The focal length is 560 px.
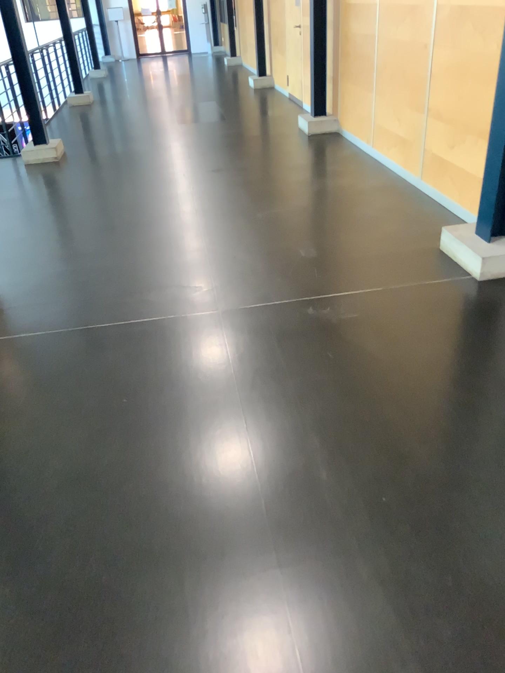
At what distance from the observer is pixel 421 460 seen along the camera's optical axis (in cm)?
201

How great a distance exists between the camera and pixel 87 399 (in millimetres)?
2457

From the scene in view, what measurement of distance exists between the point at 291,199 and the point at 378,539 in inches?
133

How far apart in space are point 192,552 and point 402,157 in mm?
4195

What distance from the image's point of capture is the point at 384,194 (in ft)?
15.2

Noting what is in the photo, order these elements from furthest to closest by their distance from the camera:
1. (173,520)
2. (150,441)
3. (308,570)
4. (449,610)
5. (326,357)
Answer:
(326,357) → (150,441) → (173,520) → (308,570) → (449,610)

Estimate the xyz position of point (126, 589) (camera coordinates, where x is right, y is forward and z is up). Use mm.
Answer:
(-369, 1644, -767)

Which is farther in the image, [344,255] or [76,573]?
[344,255]

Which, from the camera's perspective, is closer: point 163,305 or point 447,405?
point 447,405

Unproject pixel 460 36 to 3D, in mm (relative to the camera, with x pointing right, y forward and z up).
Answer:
(1370, 3650, 1919)

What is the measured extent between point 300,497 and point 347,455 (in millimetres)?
271

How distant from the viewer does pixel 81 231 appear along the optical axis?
4.32m

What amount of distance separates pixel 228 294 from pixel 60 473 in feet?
4.95

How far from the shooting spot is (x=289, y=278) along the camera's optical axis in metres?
3.39

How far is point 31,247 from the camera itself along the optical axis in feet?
13.4

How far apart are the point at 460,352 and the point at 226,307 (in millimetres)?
1253

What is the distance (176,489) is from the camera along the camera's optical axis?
1971mm

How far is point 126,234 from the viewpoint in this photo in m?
4.21

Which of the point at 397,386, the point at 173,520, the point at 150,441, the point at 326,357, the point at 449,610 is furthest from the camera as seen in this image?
the point at 326,357

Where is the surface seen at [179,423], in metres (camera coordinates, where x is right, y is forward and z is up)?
(-0.30, 2.28, -0.39)

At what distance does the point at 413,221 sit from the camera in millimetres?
4059

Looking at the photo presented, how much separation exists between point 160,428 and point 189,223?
2390 mm

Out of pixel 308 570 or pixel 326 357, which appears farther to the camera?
pixel 326 357
